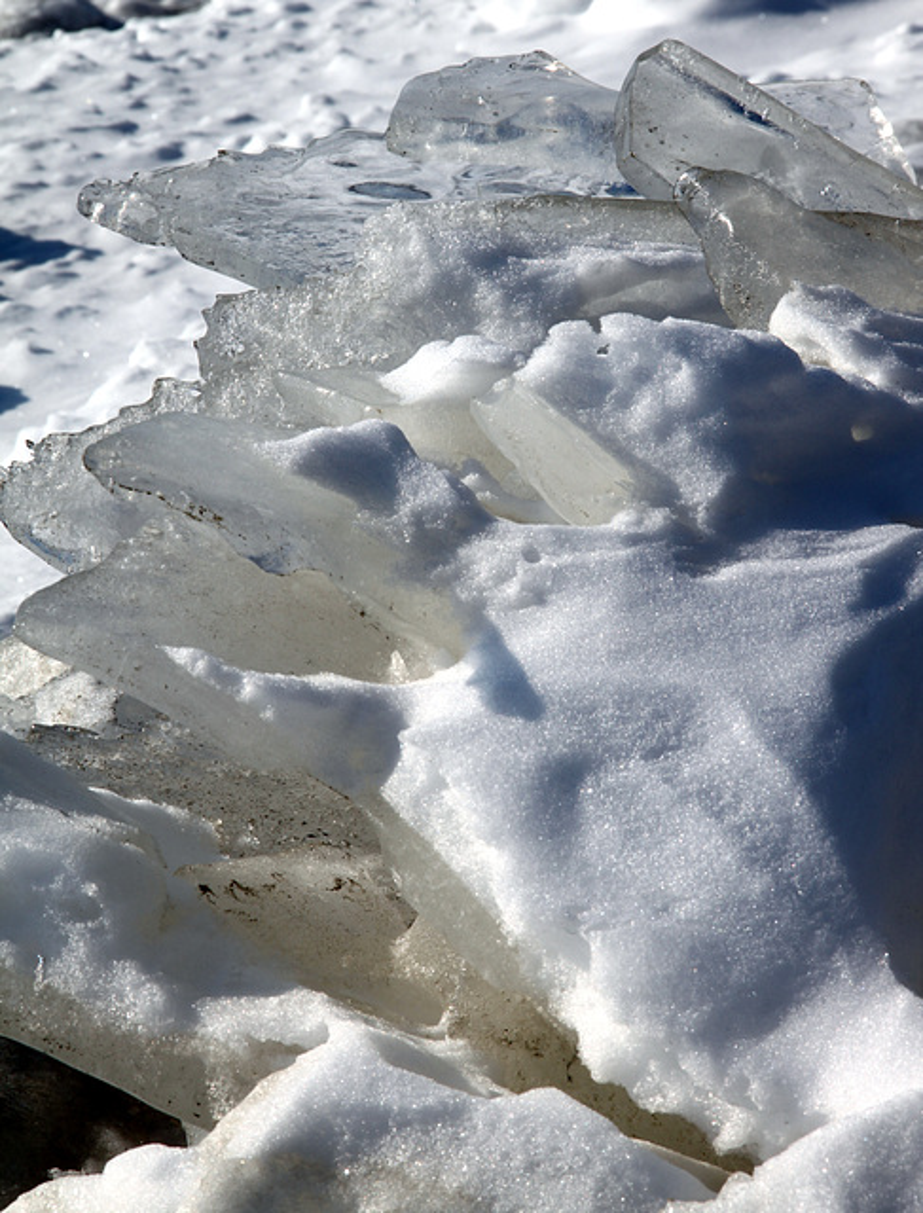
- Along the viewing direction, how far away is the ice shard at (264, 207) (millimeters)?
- 1332 mm
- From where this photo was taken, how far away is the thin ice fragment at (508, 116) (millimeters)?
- 1411 mm
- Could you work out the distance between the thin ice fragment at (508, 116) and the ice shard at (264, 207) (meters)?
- 0.224 m
